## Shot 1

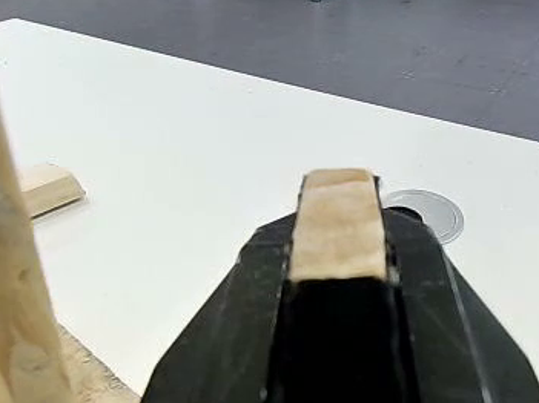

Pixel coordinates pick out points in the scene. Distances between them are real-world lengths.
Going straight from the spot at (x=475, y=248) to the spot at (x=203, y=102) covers 29 cm.
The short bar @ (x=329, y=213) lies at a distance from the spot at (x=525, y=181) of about 28 cm.
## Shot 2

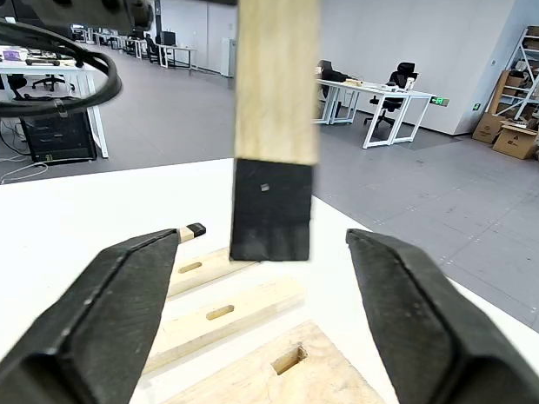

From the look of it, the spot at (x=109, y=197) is 50 cm from the camera.
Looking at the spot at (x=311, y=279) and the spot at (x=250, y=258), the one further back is the spot at (x=311, y=279).
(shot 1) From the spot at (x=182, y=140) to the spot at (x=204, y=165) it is 5 cm.
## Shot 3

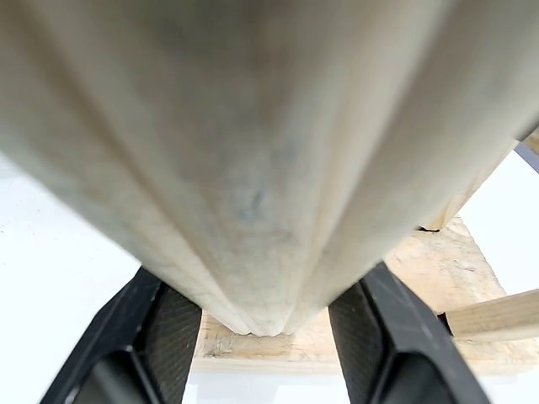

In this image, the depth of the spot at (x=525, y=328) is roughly 12 cm.
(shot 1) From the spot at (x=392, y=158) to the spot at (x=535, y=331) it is 17 cm.
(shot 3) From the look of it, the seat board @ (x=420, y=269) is 17 cm from the camera.
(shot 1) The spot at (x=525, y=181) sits 30 cm from the camera.
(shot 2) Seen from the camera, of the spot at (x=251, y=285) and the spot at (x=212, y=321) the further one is the spot at (x=251, y=285).
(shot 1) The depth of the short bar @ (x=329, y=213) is 8 cm.
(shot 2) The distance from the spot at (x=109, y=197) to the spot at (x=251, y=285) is 34 cm.
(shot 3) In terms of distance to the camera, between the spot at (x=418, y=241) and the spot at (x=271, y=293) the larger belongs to the spot at (x=418, y=241).
